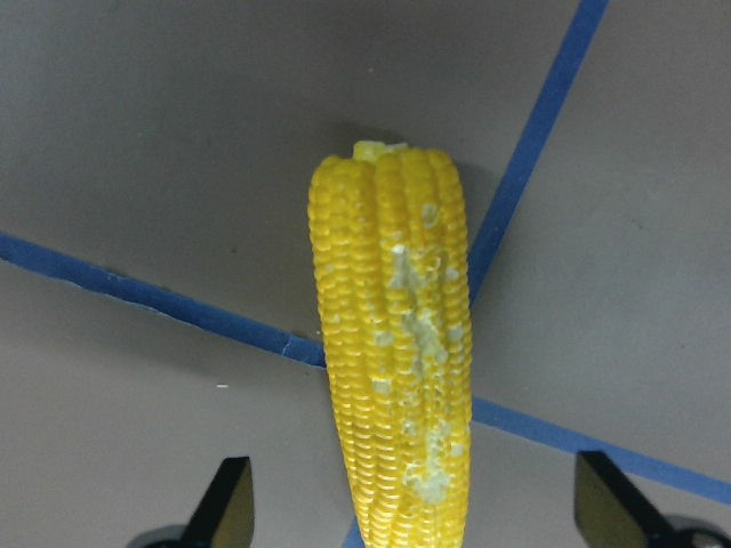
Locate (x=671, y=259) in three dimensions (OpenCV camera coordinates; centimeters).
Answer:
(12.3, -0.7, 21.6)

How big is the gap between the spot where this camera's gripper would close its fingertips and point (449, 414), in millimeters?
24

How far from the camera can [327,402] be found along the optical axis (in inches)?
8.56

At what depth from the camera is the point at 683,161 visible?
0.207 metres

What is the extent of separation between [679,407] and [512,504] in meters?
0.085

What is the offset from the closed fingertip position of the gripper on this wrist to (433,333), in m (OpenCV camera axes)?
(0.008, -0.039, 0.005)

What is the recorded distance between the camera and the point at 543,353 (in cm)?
22.1

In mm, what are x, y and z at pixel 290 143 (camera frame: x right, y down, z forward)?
(-28, -49, 194)

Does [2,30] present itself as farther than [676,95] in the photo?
No

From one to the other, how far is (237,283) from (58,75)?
0.094 metres

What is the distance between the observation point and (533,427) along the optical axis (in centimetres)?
22.8

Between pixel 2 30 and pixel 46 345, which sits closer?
pixel 2 30

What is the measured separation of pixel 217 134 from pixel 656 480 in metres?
0.239

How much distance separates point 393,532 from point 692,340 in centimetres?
14.9

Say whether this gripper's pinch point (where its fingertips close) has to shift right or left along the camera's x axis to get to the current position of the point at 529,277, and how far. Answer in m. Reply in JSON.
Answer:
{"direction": "right", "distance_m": 0.052}

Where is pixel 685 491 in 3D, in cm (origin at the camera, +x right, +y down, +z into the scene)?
(14.5, 9.9, 24.1)

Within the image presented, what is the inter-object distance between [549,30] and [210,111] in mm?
126

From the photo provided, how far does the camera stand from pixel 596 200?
0.208 metres

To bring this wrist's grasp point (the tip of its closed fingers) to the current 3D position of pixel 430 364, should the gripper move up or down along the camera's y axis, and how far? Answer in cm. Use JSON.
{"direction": "up", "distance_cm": 3.0}

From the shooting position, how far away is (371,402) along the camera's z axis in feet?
0.563

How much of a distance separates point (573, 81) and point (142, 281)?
178 mm

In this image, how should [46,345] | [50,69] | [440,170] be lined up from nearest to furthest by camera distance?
1. [440,170]
2. [50,69]
3. [46,345]

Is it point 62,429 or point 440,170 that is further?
point 62,429

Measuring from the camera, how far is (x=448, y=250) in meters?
0.164

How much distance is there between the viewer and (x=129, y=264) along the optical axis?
0.198m

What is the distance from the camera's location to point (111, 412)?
0.690ft

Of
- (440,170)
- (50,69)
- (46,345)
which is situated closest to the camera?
(440,170)
